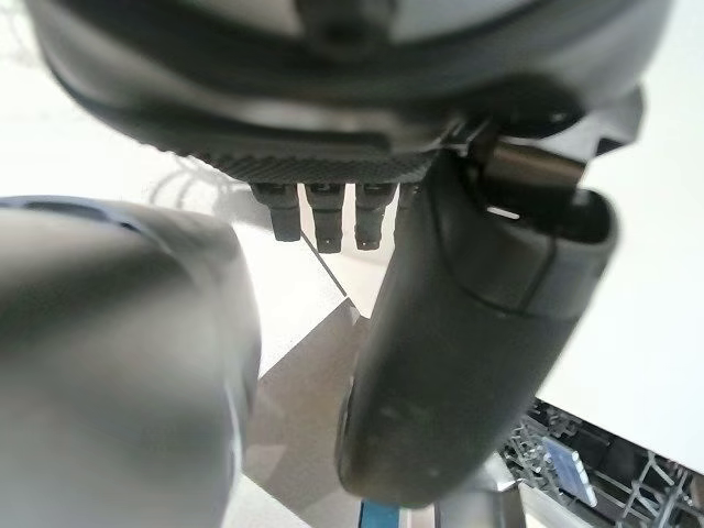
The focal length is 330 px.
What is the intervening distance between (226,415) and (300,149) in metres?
0.078

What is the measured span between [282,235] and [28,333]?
9.7 centimetres

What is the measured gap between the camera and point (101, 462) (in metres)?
0.062

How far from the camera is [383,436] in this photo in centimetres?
7.3

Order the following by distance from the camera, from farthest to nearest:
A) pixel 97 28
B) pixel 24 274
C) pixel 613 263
1. pixel 613 263
2. pixel 24 274
3. pixel 97 28

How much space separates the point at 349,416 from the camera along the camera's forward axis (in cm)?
8.3

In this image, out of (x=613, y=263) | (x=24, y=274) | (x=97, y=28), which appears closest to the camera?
(x=97, y=28)

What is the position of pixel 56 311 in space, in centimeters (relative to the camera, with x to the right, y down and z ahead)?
(-6.0, 0.6, 6.6)

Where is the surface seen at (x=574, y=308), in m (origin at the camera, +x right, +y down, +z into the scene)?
(0.029, 0.004, 0.048)

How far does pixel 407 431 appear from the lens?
0.069 m

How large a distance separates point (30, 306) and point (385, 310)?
0.068m

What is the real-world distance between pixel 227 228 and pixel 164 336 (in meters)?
0.050

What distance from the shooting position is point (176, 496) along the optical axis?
75 mm

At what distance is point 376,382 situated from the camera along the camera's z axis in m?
0.067

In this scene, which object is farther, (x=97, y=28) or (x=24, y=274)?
(x=24, y=274)

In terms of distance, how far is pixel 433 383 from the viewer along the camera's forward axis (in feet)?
0.193

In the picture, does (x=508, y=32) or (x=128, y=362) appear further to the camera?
(x=128, y=362)

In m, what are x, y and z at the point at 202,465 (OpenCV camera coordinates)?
(-0.042, 0.048, 0.086)

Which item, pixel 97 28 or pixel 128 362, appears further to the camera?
pixel 128 362

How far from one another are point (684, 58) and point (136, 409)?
0.616 feet

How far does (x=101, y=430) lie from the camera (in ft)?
0.211

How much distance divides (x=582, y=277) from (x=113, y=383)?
86 mm

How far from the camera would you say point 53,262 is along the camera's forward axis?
0.069m
